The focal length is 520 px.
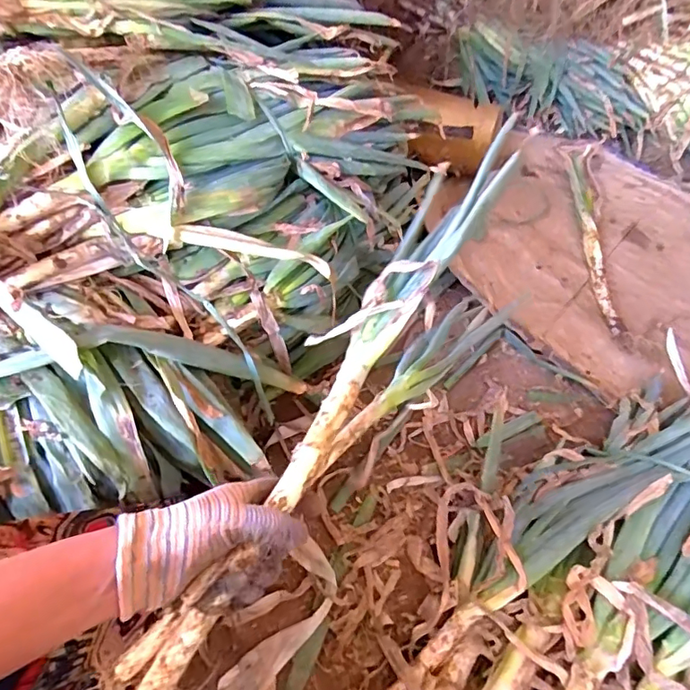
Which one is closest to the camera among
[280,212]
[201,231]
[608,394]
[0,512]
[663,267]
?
[0,512]

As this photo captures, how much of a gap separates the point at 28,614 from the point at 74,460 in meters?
0.255

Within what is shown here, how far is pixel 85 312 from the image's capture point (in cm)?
59.7

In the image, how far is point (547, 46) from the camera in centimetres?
153.5

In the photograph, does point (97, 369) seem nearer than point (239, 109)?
Yes

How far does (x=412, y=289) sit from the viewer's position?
1.709ft

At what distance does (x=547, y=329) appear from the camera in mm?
1054

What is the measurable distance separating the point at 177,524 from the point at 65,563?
0.069 metres

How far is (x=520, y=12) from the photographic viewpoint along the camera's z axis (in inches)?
59.41

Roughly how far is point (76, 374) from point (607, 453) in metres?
0.710

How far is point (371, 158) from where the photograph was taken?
0.805 m

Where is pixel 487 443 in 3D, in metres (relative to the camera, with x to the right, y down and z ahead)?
(0.235, 0.163, 0.861)

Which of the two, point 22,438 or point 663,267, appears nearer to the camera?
point 22,438

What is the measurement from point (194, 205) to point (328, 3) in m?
0.475

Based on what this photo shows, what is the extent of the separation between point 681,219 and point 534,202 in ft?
1.222

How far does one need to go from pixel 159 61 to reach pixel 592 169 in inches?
49.48

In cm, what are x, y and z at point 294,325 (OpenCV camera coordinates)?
(-7.2, -2.8, 74.2)

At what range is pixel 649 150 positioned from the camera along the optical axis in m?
1.527

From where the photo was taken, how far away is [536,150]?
1502mm

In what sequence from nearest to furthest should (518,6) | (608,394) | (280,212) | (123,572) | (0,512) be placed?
(123,572) < (0,512) < (280,212) < (608,394) < (518,6)

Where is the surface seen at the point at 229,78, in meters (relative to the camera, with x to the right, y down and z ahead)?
(-0.154, -0.356, 0.694)

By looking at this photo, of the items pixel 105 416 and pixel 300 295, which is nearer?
pixel 105 416

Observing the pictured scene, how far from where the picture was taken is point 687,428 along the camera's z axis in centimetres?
75.2
